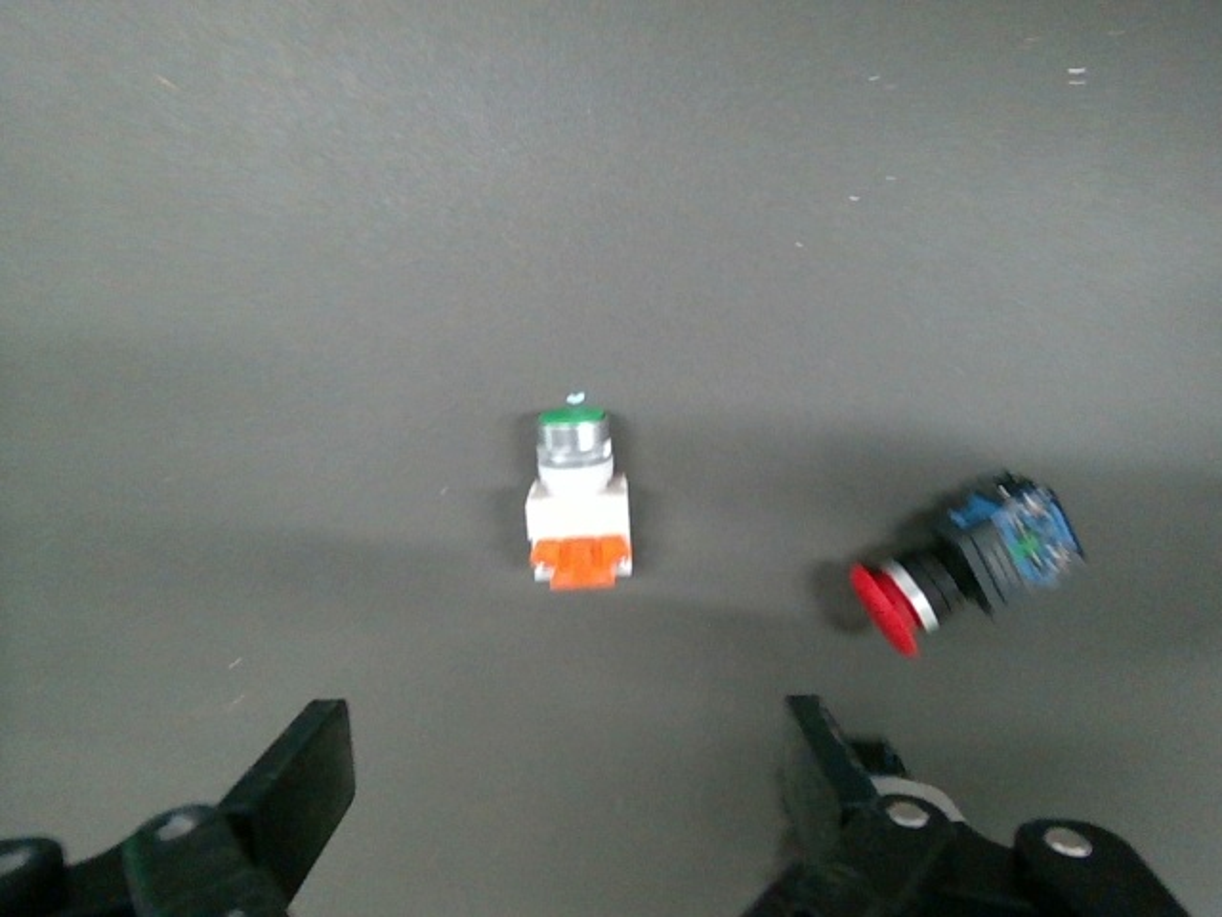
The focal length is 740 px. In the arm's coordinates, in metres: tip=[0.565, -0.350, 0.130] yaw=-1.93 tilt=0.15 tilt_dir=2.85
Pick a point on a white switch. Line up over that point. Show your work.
White switch: at (579, 514)
Spot straight below the gripper: (585, 568)
Offset right in the image ≈ -0.001 m
Offset up in the image ≈ 0.020 m
Image right, in the arm's axes = (cos(yaw), sin(yaw)) = (cos(-1.93), sin(-1.93)) = (-0.352, -0.936)
Image up, in the arm's axes = (-sin(yaw), cos(yaw)) = (0.936, -0.352)
Move = offset right × image right + offset up × image up = -0.001 × (-0.352, -0.936) + 0.020 × (0.936, -0.352) = (0.019, -0.006) m
Target = tip + move = (0.565, -0.350) + (0.019, -0.006) = (0.584, -0.356) m
Length of the move = √(0.019² + (-0.006)²) = 0.01992 m
Lined up to begin with (within 0.02 m)? 0.01992 < 0.02, so yes
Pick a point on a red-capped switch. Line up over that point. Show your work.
Red-capped switch: at (970, 562)
Spot straight below the gripper: (585, 568)
Offset right in the image ≈ 0.142 m
Offset up in the image ≈ -0.001 m
Image right, in the arm's axes = (cos(yaw), sin(yaw)) = (cos(-1.93), sin(-1.93)) = (-0.352, -0.936)
Image up, in the arm's axes = (-sin(yaw), cos(yaw)) = (0.936, -0.352)
Move = offset right × image right + offset up × image up = 0.142 × (-0.352, -0.936) + (-0.001) × (0.936, -0.352) = (-0.051, -0.133) m
Target = tip + move = (0.565, -0.350) + (-0.051, -0.133) = (0.514, -0.483) m
Length of the move = √((-0.051)² + (-0.133)²) = 0.142 m
Lined up to begin with (within 0.02 m)? 0.142 ≥ 0.02, so no
